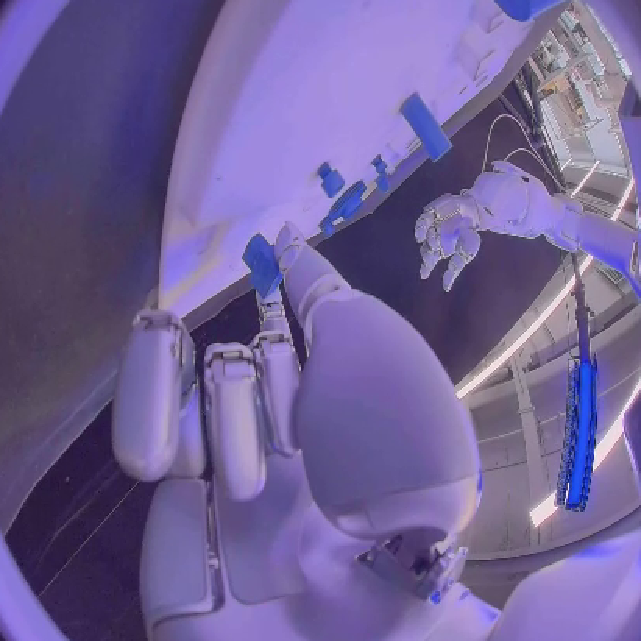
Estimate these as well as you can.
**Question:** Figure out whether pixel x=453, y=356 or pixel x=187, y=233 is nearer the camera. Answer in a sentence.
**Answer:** In the depth comparison of pixel x=187, y=233 and pixel x=453, y=356, the closer one is pixel x=187, y=233.

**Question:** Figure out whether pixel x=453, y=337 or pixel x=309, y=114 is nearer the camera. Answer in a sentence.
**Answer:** In the depth comparison of pixel x=309, y=114 and pixel x=453, y=337, the closer one is pixel x=309, y=114.

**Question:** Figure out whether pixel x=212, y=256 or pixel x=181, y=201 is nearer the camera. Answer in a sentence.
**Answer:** In the depth comparison of pixel x=181, y=201 and pixel x=212, y=256, the closer one is pixel x=181, y=201.

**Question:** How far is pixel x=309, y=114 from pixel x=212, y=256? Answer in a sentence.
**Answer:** The distance of pixel x=309, y=114 from pixel x=212, y=256 is about 100 mm.

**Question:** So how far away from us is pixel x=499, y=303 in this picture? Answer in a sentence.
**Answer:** Pixel x=499, y=303 is at a depth of 1007 mm.

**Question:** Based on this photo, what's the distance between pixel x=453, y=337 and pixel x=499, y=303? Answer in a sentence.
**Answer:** The segment joining pixel x=453, y=337 and pixel x=499, y=303 has a length of 358 mm.

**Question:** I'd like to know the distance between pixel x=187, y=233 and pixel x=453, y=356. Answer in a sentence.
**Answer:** Going straight from pixel x=187, y=233 to pixel x=453, y=356 covers 1423 mm.

